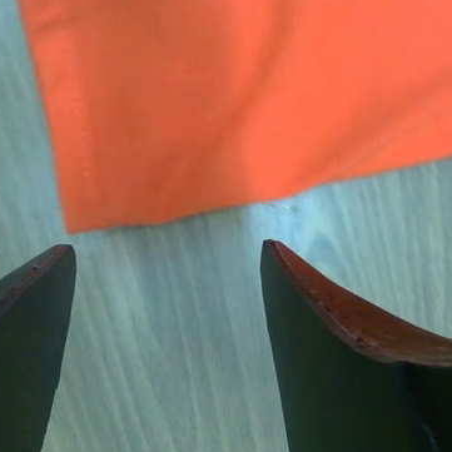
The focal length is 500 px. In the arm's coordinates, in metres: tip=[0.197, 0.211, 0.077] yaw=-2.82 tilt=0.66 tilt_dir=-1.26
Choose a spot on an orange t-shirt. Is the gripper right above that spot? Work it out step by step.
Orange t-shirt: at (241, 45)
Spot straight below the gripper: (170, 210)
Gap right in the picture ≈ 0.028 m
Gap up in the picture ≈ 0.064 m
Picture right, in the arm's axes = (cos(yaw), sin(yaw)) = (cos(-2.82), sin(-2.82)) = (-0.949, -0.316)
Picture up, in the arm's axes = (-sin(yaw), cos(yaw)) = (0.316, -0.949)
Move = gap right × picture right + gap up × picture up = 0.028 × (-0.949, -0.316) + 0.064 × (0.316, -0.949) = (-0.006, -0.070) m
Target = tip + move = (0.197, 0.211) + (-0.006, -0.070) = (0.191, 0.141) m
Distance to move = √((-0.006)² + (-0.070)²) = 0.070 m
Lined up (within 0.02 m)? 0.070 ≥ 0.02, so no
